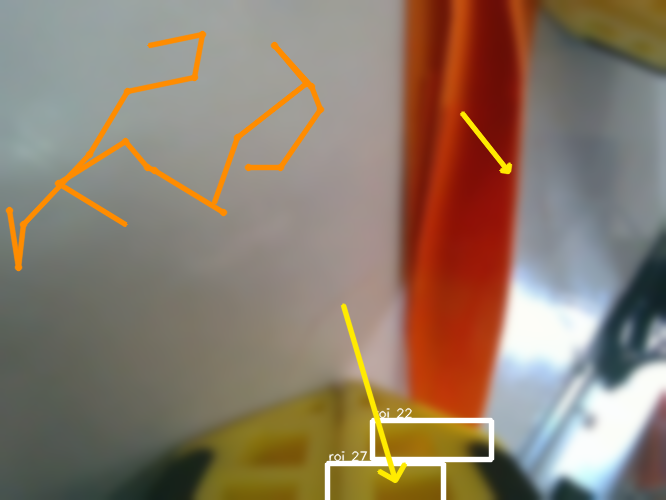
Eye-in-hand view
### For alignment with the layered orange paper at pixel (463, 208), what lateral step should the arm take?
Right 2.8 cm

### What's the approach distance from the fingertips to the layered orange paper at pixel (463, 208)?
2.0 cm

